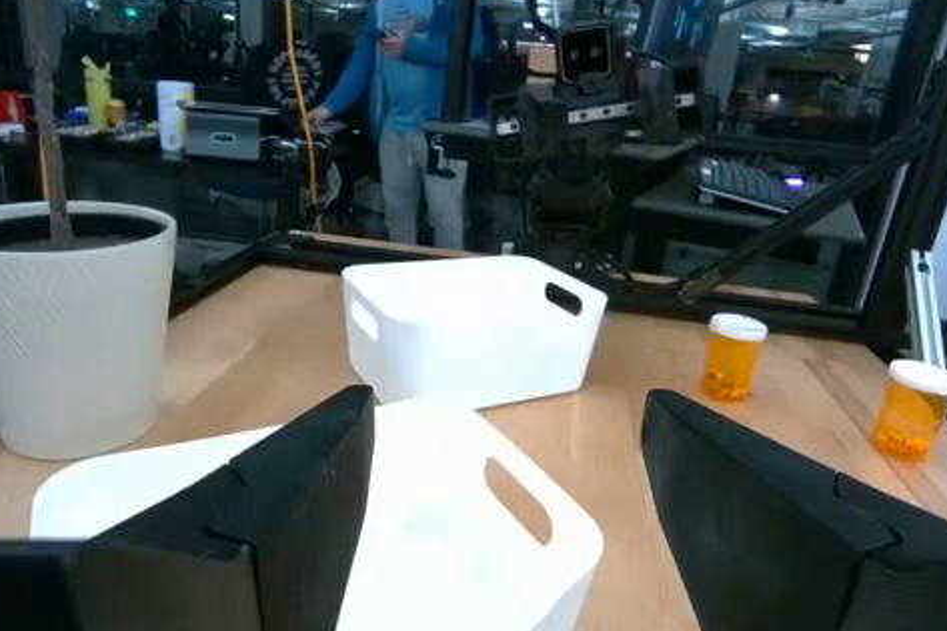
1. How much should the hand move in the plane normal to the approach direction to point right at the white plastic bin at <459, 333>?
Left by 0.8cm, down by 11.6cm
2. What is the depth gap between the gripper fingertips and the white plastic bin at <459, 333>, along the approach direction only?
About 32.7cm
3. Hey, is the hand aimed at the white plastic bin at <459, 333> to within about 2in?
No
